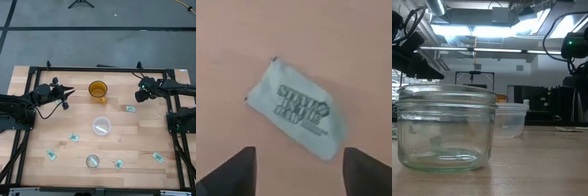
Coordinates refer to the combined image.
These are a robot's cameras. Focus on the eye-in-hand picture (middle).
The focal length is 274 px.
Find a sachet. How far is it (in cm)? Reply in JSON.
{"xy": [298, 111], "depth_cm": 16.2}
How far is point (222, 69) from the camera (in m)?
0.161
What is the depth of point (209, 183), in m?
0.072
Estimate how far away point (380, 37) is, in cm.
16.5
